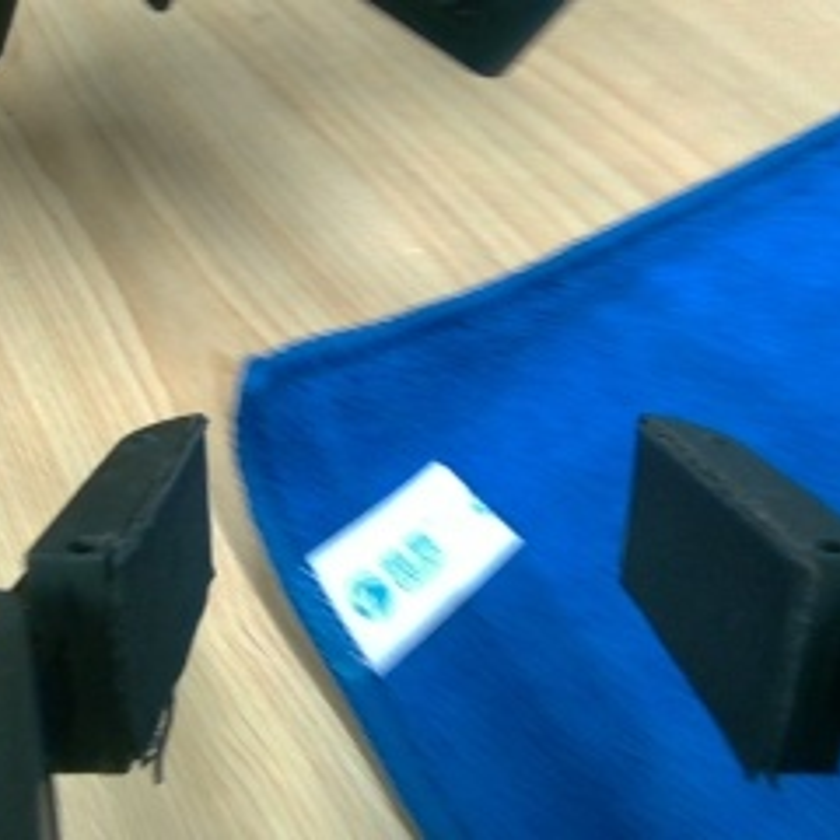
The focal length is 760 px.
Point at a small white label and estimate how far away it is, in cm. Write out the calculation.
Position in the image: (414, 554)
Edge pixels: (340, 618), (479, 501)
Apparent size = sqrt((479 - 340)**2 + (618 - 501)**2) = 182 px
True size ~ 3.4 cm
Distance = focal length * true size / apparent size = 760 * 3.4 / 182 = 14.2 cm
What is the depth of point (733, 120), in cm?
20.0
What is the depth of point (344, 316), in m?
0.172
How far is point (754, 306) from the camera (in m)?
0.164
